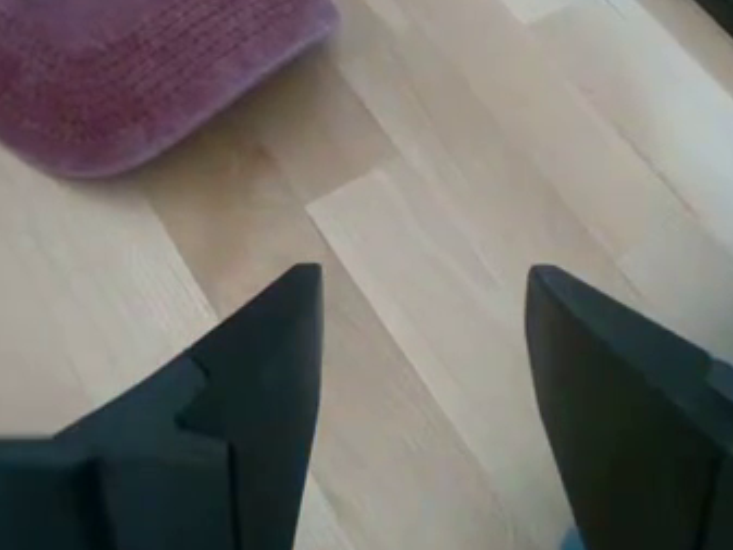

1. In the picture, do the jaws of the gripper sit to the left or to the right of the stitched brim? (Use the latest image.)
right
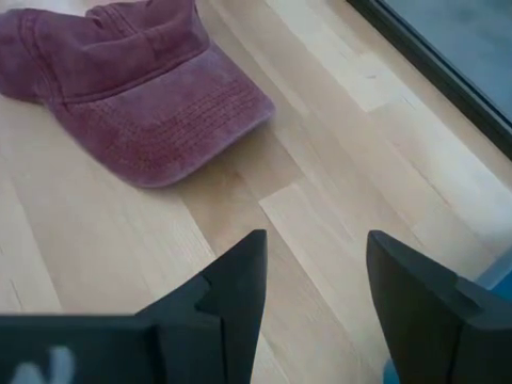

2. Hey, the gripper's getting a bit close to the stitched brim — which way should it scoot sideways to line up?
left
